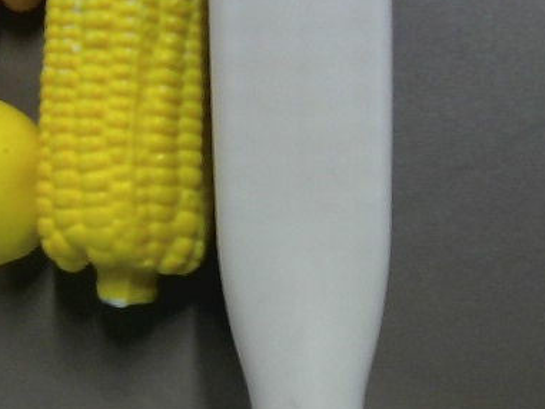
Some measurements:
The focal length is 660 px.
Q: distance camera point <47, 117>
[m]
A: Estimated at 0.170 m.
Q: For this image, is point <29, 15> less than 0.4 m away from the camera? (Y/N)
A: Y
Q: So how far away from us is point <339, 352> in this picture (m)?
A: 0.122 m, roughly.
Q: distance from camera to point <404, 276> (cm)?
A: That's 20.1 cm.
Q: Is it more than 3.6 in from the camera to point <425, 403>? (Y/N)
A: Y
